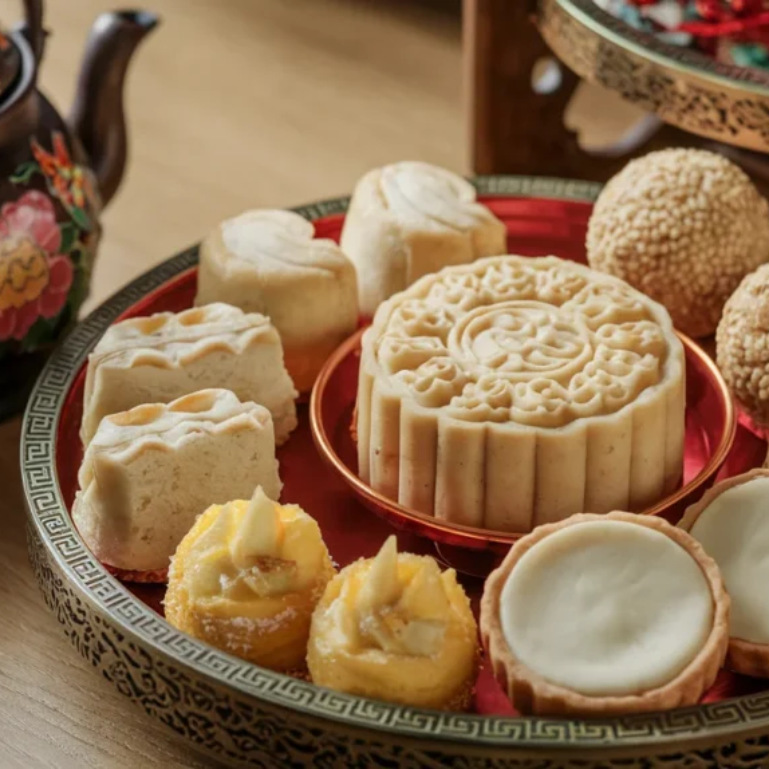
the second sesame ball seen at (682,232)/the tart pastry shell seen at (590,705) closer to camera = The tart pastry shell.
measured depth of the egg tart with white filling seen at (604,616) = 0.550 metres.
the second sesame ball seen at (682,232) distance from the egg tart with white filling seen at (604,616) = 0.154 metres.
the tart pastry shell seen at (590,705) → the ornate mooncake seen at (521,397) length = 0.100 metres.
the decorative tray on stand seen at (489,732) camera range = 0.530 metres.
the ornate mooncake seen at (521,397) camera depth = 0.602 metres.
depth reading for the surface at (160,394) = 0.624 metres.
the surface at (637,198) range from camera = 0.672 metres.
